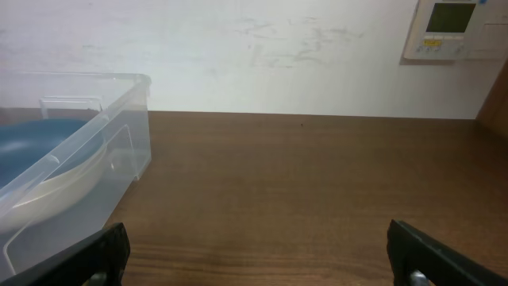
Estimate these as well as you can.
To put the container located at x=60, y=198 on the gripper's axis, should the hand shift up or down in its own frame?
Down.
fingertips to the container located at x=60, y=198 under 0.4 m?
Yes.
